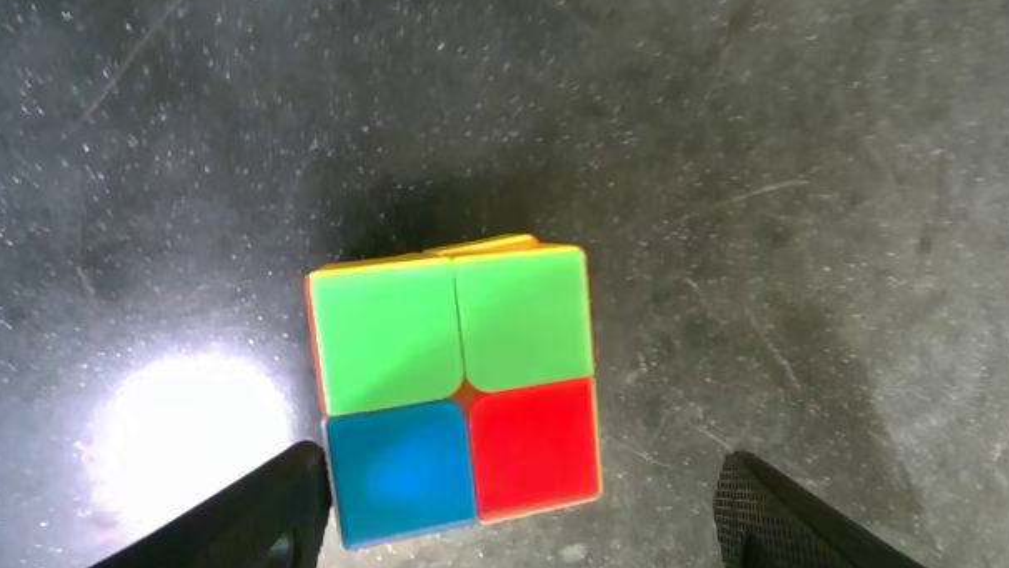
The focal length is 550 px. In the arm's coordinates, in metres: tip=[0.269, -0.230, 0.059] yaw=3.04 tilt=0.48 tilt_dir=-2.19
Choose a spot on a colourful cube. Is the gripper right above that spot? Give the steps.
Colourful cube: pixel (452, 385)
Going straight down, the gripper lands at: (524, 457)
Error right in the image: about -0.013 m
Error up in the image: about 0.014 m
Image right, in the arm's axes = (cos(yaw), sin(yaw)) = (cos(3.04), sin(3.04)) = (-0.995, 0.101)
Image up, in the arm's axes = (-sin(yaw), cos(yaw)) = (-0.101, -0.995)
Move = error right * image right + error up * image up = -0.013 * (-0.995, 0.101) + 0.014 * (-0.101, -0.995) = (0.012, -0.015) m
Goal = tip + move = (0.269, -0.230) + (0.012, -0.015) = (0.281, -0.245) m
Length of the move = sqrt(0.012^2 + (-0.015)^2) = 0.019 m
Lined up (within 0.02 m)? 0.019 < 0.02, so yes
